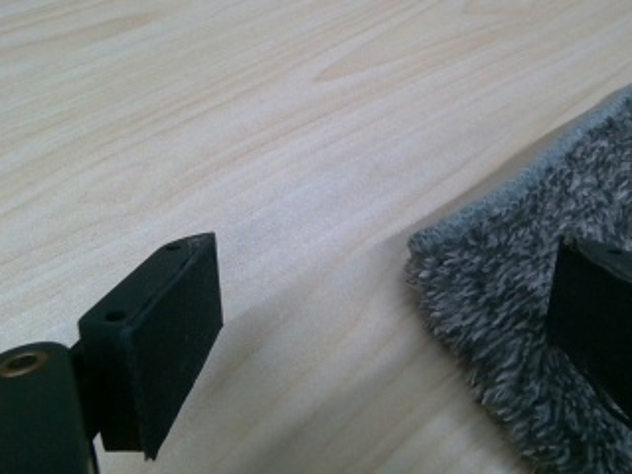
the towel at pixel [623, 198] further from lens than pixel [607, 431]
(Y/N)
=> Y.
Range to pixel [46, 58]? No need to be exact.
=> 153 mm.
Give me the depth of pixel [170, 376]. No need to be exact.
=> 75 mm.
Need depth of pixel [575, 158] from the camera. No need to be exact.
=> 125 mm.
